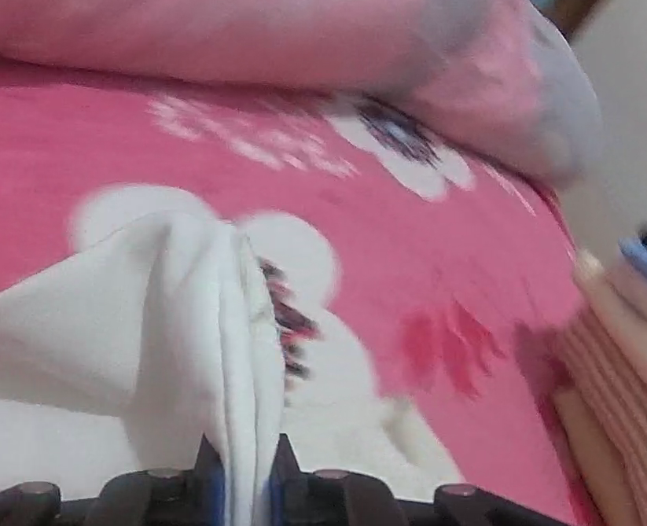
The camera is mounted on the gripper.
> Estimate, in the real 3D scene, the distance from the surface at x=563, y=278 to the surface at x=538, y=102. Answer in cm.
25.2 centimeters
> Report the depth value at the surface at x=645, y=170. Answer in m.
1.479 meters
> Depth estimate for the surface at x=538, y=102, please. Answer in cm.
77.7 centimeters
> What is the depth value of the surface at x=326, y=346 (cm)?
40.3 centimeters
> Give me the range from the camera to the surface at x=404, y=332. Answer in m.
0.462 meters
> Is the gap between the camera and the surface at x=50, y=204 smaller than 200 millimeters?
no
